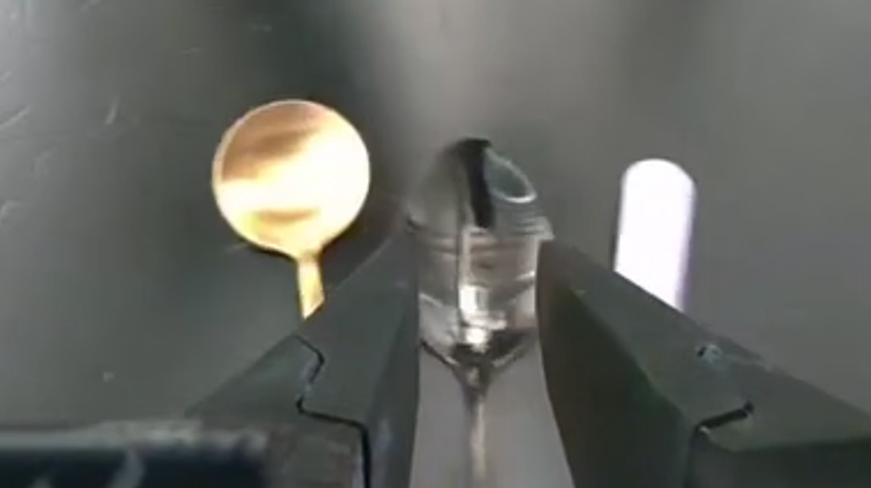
Q: The silver bowl located at x=473, y=208 is fixed in place; which horizontal direction should the gold bowl located at x=291, y=171 be shifted to reach it? Answer in JSON.
A: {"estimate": "right"}
Q: Would a 3.2 cm forward shift leave the gripper's fingertips short of the silver bowl located at x=473, y=208? Answer in JSON.
A: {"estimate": true}
